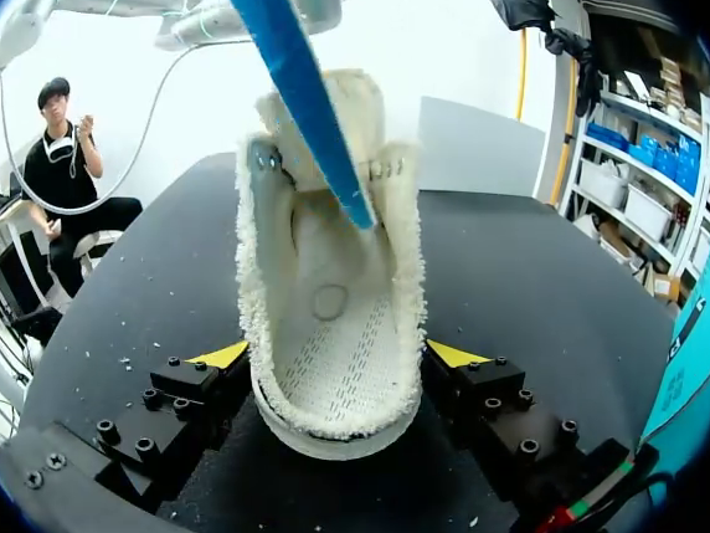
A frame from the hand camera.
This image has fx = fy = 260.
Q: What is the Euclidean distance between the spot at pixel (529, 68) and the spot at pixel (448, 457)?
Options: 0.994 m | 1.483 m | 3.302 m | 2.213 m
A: 2.213 m
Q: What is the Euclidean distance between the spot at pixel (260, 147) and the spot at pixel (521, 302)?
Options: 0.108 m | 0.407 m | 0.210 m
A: 0.210 m
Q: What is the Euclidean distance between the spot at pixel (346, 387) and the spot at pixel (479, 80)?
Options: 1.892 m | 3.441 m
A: 1.892 m
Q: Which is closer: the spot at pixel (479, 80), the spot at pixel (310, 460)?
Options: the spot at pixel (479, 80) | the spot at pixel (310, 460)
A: the spot at pixel (310, 460)
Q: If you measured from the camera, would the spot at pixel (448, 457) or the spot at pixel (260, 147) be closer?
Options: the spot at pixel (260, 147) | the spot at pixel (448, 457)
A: the spot at pixel (448, 457)
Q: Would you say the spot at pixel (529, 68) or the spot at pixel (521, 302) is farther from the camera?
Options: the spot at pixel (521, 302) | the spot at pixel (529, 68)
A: the spot at pixel (529, 68)
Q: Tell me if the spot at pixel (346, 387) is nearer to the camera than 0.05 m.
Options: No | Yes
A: No
